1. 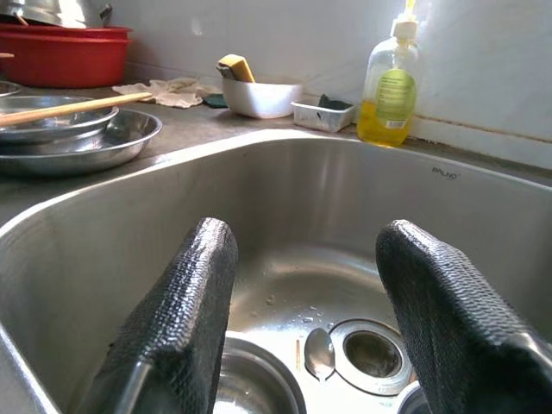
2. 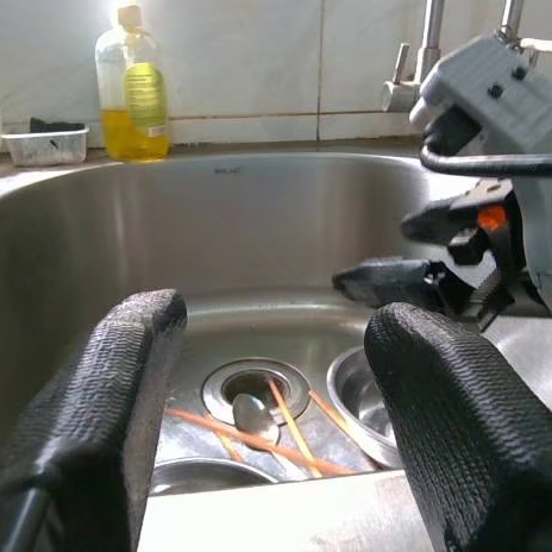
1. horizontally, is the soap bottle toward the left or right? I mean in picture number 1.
Right
